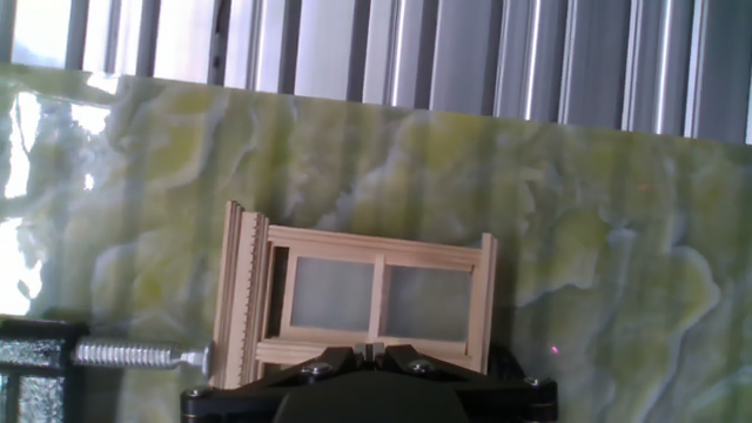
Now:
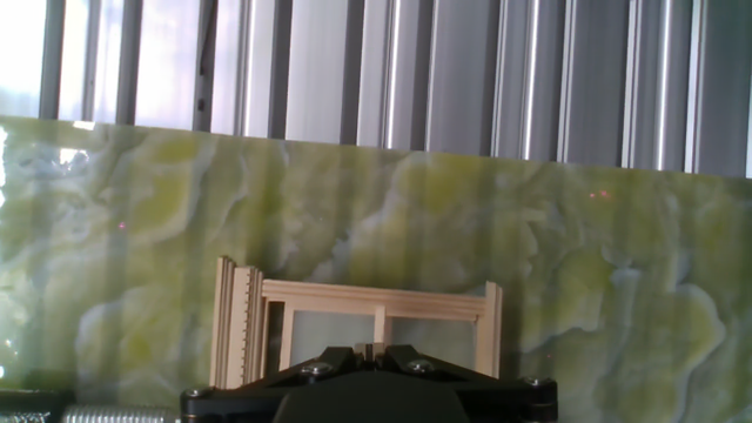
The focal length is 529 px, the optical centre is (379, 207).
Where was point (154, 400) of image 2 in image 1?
[162, 336]
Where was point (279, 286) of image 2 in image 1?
[284, 231]
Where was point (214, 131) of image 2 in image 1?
[227, 85]
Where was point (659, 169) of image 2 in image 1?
[658, 133]
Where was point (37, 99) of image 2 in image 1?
[63, 51]
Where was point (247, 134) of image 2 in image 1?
[258, 89]
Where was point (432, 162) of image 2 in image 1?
[435, 121]
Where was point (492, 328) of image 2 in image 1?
[487, 277]
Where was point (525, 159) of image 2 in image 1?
[526, 119]
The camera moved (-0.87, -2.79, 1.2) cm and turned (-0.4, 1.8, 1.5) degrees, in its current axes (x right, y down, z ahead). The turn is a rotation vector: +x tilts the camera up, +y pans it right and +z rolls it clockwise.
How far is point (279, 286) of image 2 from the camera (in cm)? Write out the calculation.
Same point in image 1: (284, 231)
Lens distortion: small
With the camera's turn undone = (284, 231) rotated by (0.4, -1.8, -1.5) degrees = (267, 230)
Parallax in y = 230 - 286 = -56 px
Pixels from centre = 230 - 207 = 23 px
Depth = (focal length * move down - pixels from centre * move ahead) / parallax = (529 * (-2.79) - 23 * 1.2) / (-56) = (-1475.91 - 27.6) / (-56) = -1503.51 / (-56) = 26.8 cm
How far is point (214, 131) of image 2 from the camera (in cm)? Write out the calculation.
Same point in image 1: (227, 85)
Lens distortion: small
With the camera's turn undone = (227, 85) rotated by (0.4, -1.8, -1.5) degrees = (205, 84)
Parallax in y = 84 - 131 = -47 px
Pixels from centre = 84 - 207 = -123 px
Depth = (focal length * move down - pixels from centre * move ahead) / parallax = (529 * (-2.79) - (-123) * 1.2) / (-47) = (-1475.91 - (-147.6)) / (-47) = -1328.31 / (-47) = 28.3 cm
